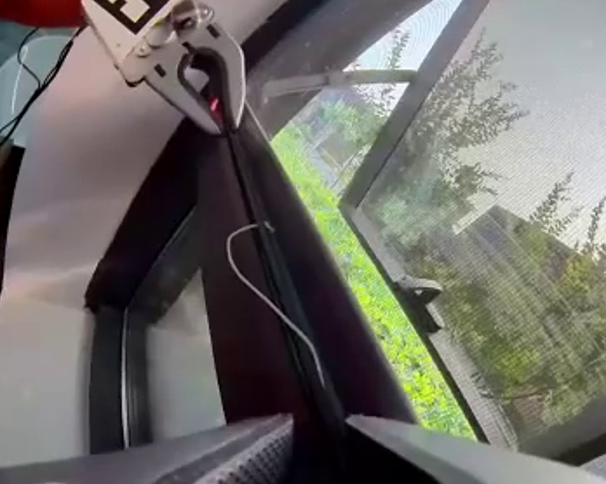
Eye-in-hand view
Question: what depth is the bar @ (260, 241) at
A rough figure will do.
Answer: about 16 cm

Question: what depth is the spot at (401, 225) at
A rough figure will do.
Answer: about 54 cm

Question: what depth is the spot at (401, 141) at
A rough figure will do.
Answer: about 57 cm

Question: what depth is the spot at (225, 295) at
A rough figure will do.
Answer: about 16 cm

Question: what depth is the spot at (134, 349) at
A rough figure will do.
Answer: about 66 cm

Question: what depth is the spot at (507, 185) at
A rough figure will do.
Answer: about 36 cm

